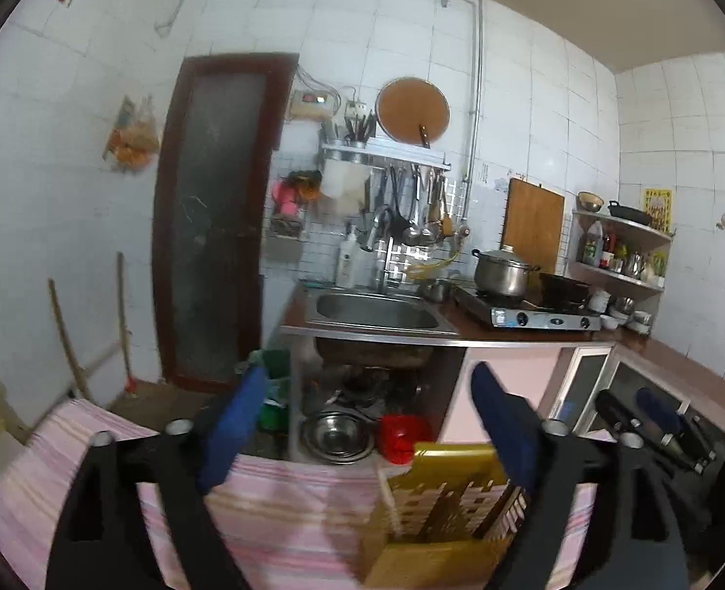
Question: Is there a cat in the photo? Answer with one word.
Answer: No

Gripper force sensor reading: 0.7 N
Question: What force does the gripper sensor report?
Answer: The gripper force sensor reports 0.7 N.

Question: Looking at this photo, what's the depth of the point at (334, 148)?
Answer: Depth: 1.188 m.

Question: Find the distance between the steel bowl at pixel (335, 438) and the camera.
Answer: Close to 1.138 m.

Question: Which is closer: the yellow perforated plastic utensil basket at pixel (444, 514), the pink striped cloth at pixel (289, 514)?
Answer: I'd say the yellow perforated plastic utensil basket.

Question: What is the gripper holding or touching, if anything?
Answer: The gripper does not appear to be holding anything.

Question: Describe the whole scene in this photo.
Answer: This is a kitchen with white tiled walls, a metal sink, a gas stove with pots on it, and cooking tools hanging above the counter. In the foreground, dark gripper parts with blue pads reach over a striped surface where a yellow slotted basket stands. A tall brown-framed door is at the back, and shelves with bottles and dishes are on the right.

